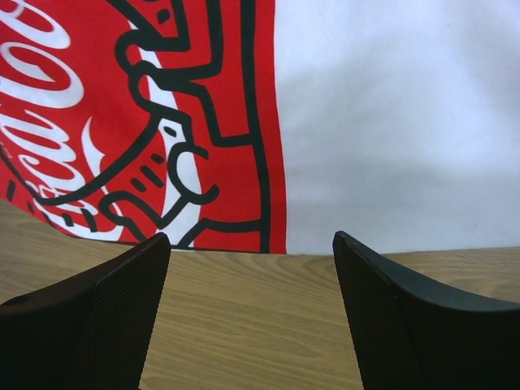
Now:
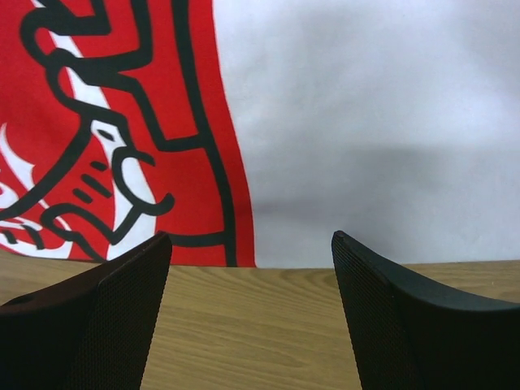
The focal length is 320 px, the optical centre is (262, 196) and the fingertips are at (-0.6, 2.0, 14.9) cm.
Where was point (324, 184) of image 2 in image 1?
[349, 181]
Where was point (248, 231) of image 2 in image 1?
[281, 220]
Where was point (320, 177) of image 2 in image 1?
[346, 175]
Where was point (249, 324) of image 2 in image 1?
[270, 313]
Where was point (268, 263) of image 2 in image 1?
[298, 249]
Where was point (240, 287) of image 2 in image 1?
[265, 276]
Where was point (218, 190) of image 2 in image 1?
[259, 182]
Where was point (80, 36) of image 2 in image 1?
[162, 52]
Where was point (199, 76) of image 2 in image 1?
[255, 87]
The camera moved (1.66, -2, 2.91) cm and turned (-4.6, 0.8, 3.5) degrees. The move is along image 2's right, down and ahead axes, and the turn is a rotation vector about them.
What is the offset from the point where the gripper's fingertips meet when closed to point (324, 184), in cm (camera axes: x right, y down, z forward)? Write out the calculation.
In image 1: (349, 181)
Lens distortion: small
Without the rotation = (349, 181) rotated by (4.6, -0.8, -3.5) degrees = (343, 150)
Parallax in y = 150 − 184 = -34 px
Pixels from centre = 150 − 196 = -46 px
Depth = (focal length × move down − pixels from centre × move ahead) / parallax = (320 × (-2) − (-46) × 2.91) / (-34) = (-640 − (-133.86)) / (-34) = -506.14 / (-34) = 14.9 cm
Right of the camera = (x − centre x) × depth / focal length = (324 − 262) × 14.9 / 320 = 2.9 cm
Down from the camera = (y − centre y) × depth / focal length = (184 − 196) × 14.9 / 320 = -0.6 cm
From the fingertips = (right, down, depth) − fingertips = (2.9, -0.6, 14.9) − (-0.6, 2.0, 14.9) = (3.5, -2.6, 0.0) cm
If I closed now, would that point be between the fingertips? no
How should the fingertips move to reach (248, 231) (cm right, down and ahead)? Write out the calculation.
In image 1: (281, 220)
Lens distortion: small
Without the rotation = (281, 220) rotated by (4.6, -0.8, -3.5) degrees = (277, 193)
Parallax in y = 193 − 231 = -38 px
Pixels from centre = 193 − 196 = -3 px
Depth = (focal length × move down − pixels from centre × move ahead) / parallax = (320 × (-2) − (-3) × 2.91) / (-38) = (-640 − (-8.73)) / (-38) = -631.27 / (-38) = 16.6 cm
Right of the camera = (x − centre x) × depth / focal length = (248 − 262) × 16.6 / 320 = -0.7 cm
Down from the camera = (y − centre y) × depth / focal length = (231 − 196) × 16.6 / 320 = 1.8 cm
From the fingertips = (right, down, depth) − fingertips = (-0.7, 1.8, 16.6) − (-0.6, 2.0, 14.9) = (-0.1, -0.2, 1.7) cm
If I closed now, would that point be between the fingertips? maybe
